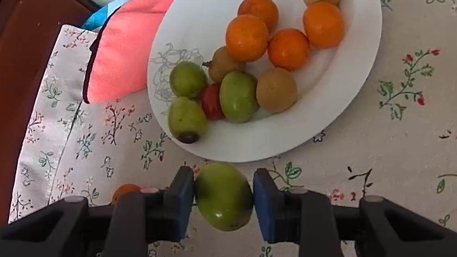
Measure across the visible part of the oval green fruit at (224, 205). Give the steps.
Real size: about 2.7 cm
Edge pixels: (224, 163), (224, 231)
Apparent size = 231 - 163 = 68 px
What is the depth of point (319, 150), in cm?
20.9
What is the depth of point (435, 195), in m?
0.157
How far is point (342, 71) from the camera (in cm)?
21.4
